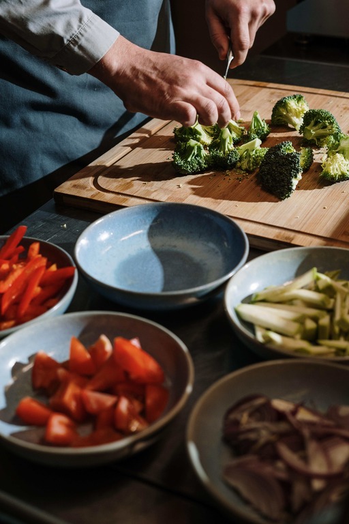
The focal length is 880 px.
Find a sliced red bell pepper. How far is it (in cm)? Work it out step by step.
Position in the image: (30, 290)
Edge pixels: (18, 316), (41, 265)
Size in pixels = sqrt((41 - 18)^2 + (316 - 265)^2) = 56 px
Real size: about 5.4 cm
Distance = focal length * real size / size in pixels = 880 * 5.4 / 56 = 84.9 cm
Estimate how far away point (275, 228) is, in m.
0.996
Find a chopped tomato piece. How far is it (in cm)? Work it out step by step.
Position in the image: (137, 361)
Edge pixels: (114, 342), (161, 382)
Size in pixels = sqrt((161 - 114)^2 + (382 - 342)^2) = 62 px
Real size: about 5.3 cm
Distance = focal length * real size / size in pixels = 880 * 5.3 / 62 = 75.2 cm
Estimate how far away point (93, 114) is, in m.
1.305
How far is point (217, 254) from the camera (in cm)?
94.5
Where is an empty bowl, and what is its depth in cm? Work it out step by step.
Position in the image: (160, 254)
Edge pixels: (76, 260), (247, 249)
Size in pixels = sqrt((247 - 76)^2 + (260 - 249)^2) = 171 px
Real size: about 18.5 cm
Distance = focal length * real size / size in pixels = 880 * 18.5 / 171 = 95.2 cm
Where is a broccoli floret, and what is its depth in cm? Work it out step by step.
Position in the image: (280, 170)
Edge pixels: (277, 197), (284, 142)
Size in pixels = sqrt((284 - 277)^2 + (197 - 142)^2) = 55 px
Real size: about 6.7 cm
Distance = focal length * real size / size in pixels = 880 * 6.7 / 55 = 107.2 cm
